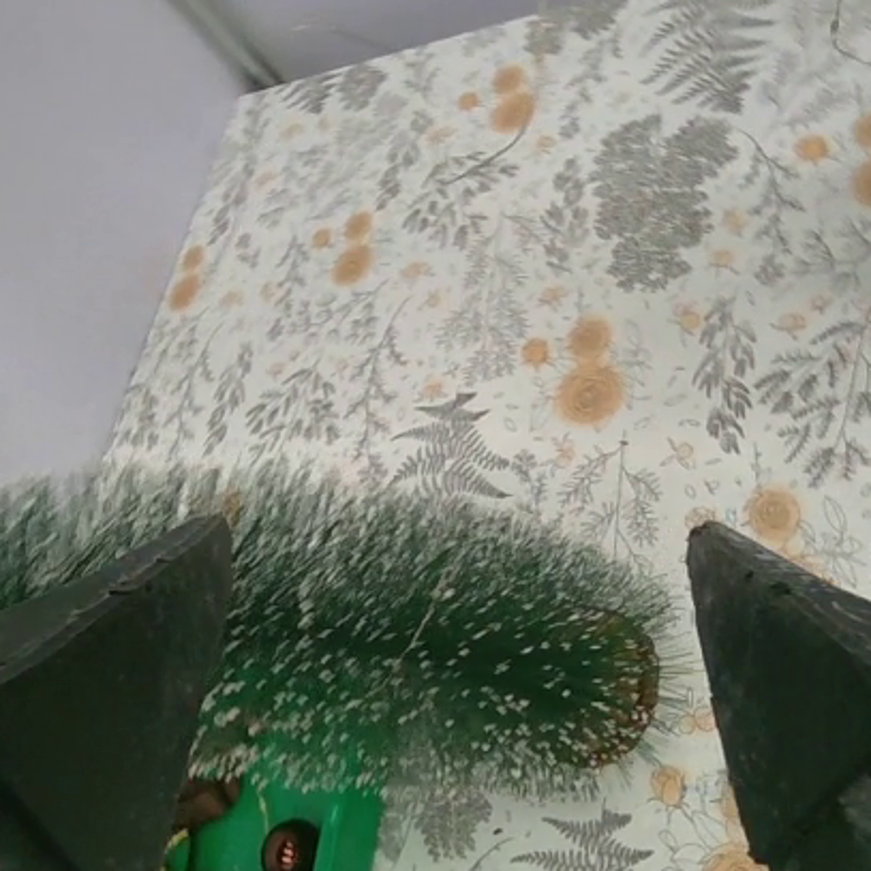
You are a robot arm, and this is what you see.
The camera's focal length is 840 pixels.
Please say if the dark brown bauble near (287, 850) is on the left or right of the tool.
left
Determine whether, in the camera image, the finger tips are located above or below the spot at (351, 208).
below
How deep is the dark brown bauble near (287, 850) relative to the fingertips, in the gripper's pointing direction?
0.044 meters
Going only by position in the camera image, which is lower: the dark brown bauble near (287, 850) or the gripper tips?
the dark brown bauble near (287, 850)
